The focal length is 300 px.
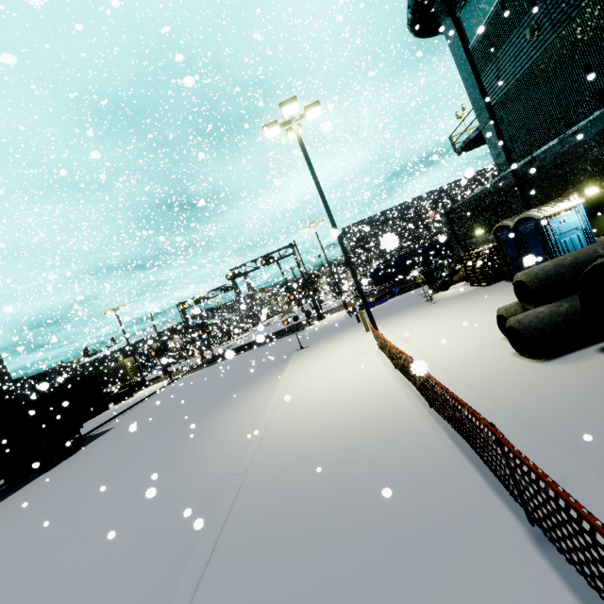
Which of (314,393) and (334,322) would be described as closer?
(314,393)

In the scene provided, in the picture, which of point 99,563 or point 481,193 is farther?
point 481,193

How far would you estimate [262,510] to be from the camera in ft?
16.4

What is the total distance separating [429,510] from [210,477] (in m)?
5.69

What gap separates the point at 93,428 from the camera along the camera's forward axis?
834 inches

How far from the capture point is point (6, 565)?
7227 millimetres

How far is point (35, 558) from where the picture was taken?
23.0ft

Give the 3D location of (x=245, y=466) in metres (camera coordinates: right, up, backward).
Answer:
(-1.24, -3.63, -6.66)

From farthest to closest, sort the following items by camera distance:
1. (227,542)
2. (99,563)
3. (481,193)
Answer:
1. (481,193)
2. (99,563)
3. (227,542)

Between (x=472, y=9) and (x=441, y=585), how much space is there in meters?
19.6

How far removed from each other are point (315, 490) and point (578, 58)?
14.8m

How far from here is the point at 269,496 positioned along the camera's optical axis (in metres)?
5.27

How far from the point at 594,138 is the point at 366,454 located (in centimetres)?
1300

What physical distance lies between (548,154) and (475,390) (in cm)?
1160

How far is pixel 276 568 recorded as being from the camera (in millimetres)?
3762

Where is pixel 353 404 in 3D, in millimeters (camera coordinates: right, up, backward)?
(1315, -2618, -7723)

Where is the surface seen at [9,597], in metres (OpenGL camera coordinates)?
(-5.69, -5.76, -5.88)

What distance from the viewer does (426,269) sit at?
865 inches

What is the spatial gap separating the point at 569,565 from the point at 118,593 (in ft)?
20.3

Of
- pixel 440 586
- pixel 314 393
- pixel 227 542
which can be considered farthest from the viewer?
pixel 314 393

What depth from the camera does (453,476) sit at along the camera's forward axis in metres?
4.09

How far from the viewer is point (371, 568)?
10.8 ft

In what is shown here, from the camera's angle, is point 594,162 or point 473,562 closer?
point 473,562
